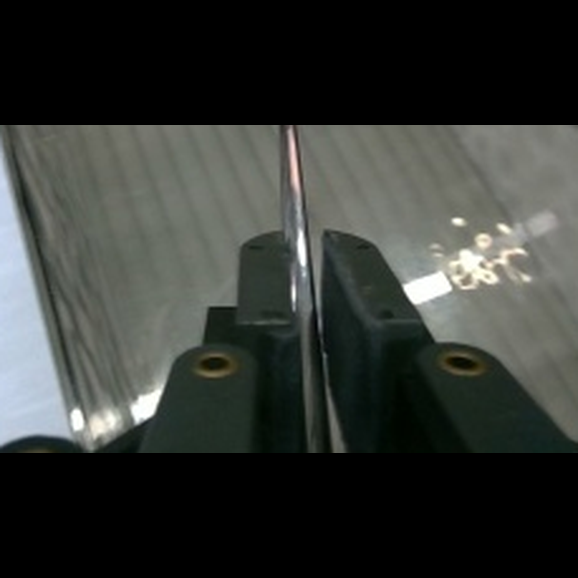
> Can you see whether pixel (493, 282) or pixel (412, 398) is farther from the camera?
pixel (493, 282)
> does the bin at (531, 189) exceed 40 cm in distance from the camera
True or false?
false
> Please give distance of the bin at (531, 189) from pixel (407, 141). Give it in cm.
5.0 cm
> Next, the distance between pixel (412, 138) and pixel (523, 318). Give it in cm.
7.9 cm
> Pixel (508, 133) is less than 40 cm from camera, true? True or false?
true
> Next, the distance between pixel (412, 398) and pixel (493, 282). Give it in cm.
13.8 cm
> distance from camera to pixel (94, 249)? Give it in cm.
19.4 cm
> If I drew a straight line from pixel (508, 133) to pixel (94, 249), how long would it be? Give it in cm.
15.2 cm
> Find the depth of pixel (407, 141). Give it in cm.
21.5 cm
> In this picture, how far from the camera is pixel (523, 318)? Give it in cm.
19.3 cm
